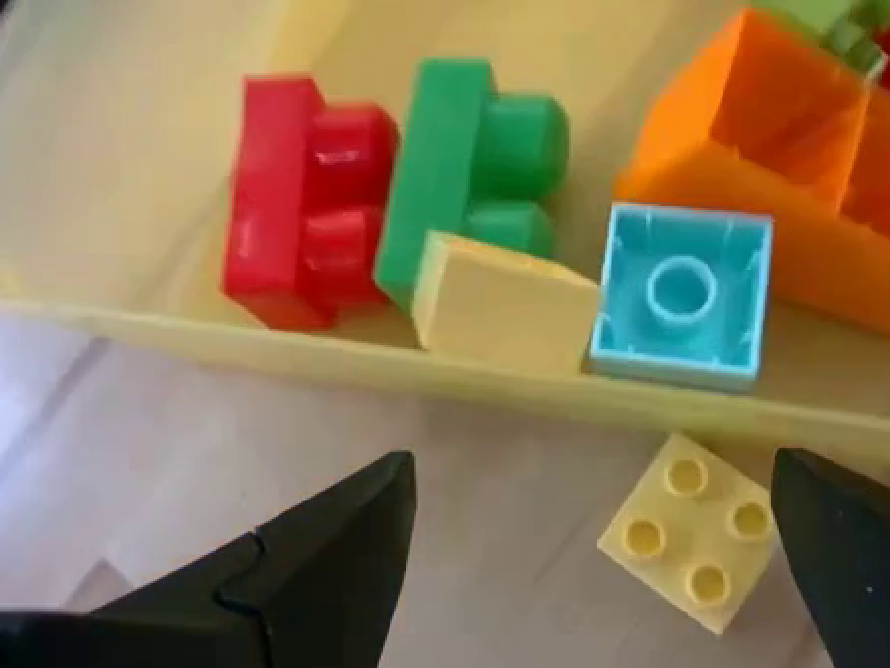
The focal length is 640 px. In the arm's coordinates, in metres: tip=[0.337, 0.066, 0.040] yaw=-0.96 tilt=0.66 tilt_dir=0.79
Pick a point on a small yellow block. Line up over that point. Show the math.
Small yellow block: at (690, 530)
Going straight down, the gripper lands at: (610, 501)
Gap right in the image: about 0.017 m
Gap up in the image: about -0.008 m
Image right, in the arm's axes = (cos(yaw), sin(yaw)) = (cos(-0.96), sin(-0.96)) = (0.574, -0.819)
Image up, in the arm's axes = (-sin(yaw), cos(yaw)) = (0.819, 0.574)
Move = gap right * image right + gap up * image up = 0.017 * (0.574, -0.819) + (-0.008) * (0.819, 0.574) = (0.003, -0.019) m
Goal = tip + move = (0.337, 0.066) + (0.003, -0.019) = (0.340, 0.047) m
Distance to move = sqrt(0.003^2 + (-0.019)^2) = 0.019 m
Lined up before the move (within 0.02 m)? 0.019 < 0.02, so yes
